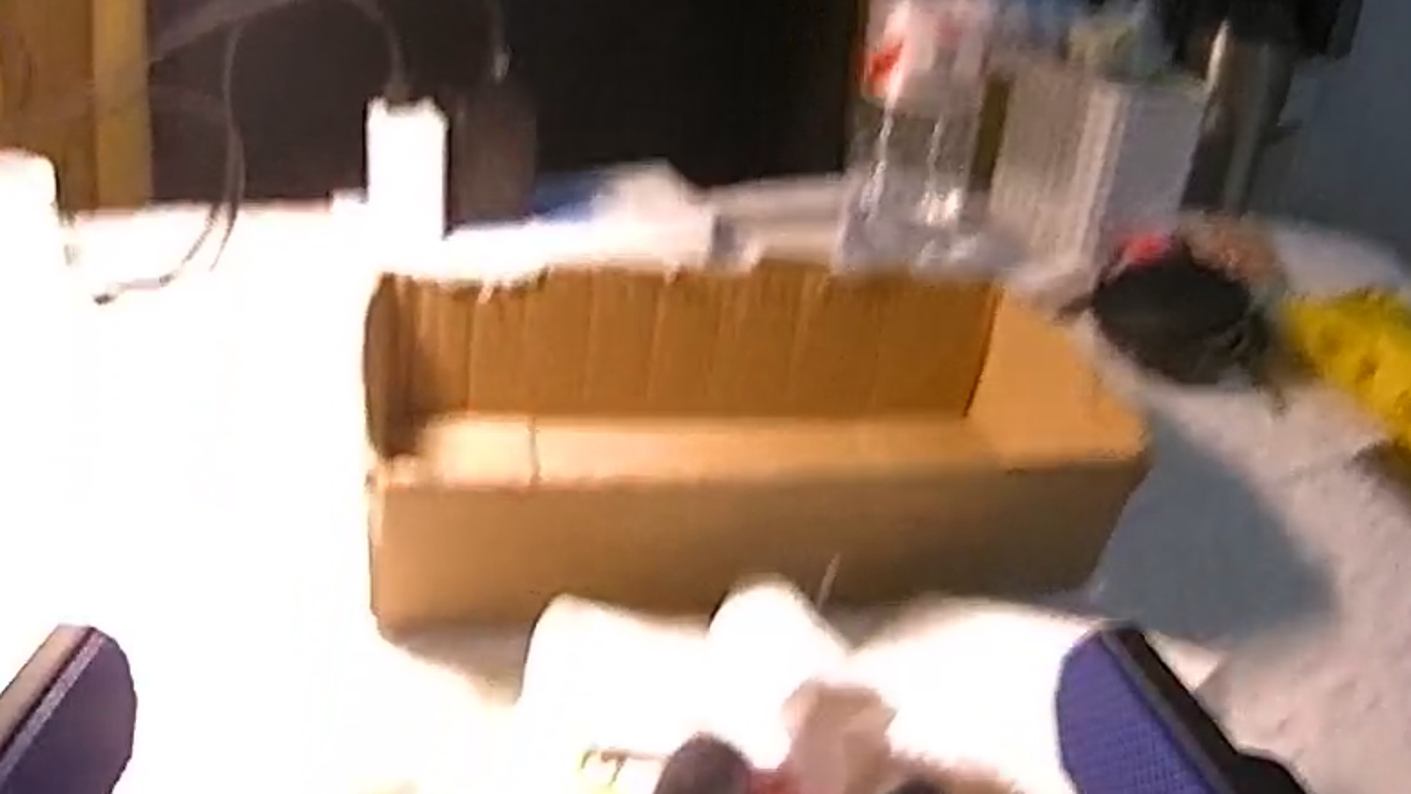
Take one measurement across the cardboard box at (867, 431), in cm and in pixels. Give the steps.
Physical size ≈ 28.1 cm
Edge pixels: (372, 454), (1138, 419)
Size in pixels = √((1138 − 372)² + (454 − 419)²) = 767 px
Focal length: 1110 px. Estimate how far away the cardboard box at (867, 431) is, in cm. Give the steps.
Depth = focal length × physical size ÷ size in pixels = 1110 × 28.1 ÷ 767 = 40.7 cm
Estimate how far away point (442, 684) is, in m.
0.319
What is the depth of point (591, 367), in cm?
43.2
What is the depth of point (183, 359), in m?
0.456
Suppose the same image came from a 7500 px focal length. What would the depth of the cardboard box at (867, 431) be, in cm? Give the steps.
Depth = focal length × physical size ÷ size in pixels = 7500 × 28.1 ÷ 767 = 274.8 cm
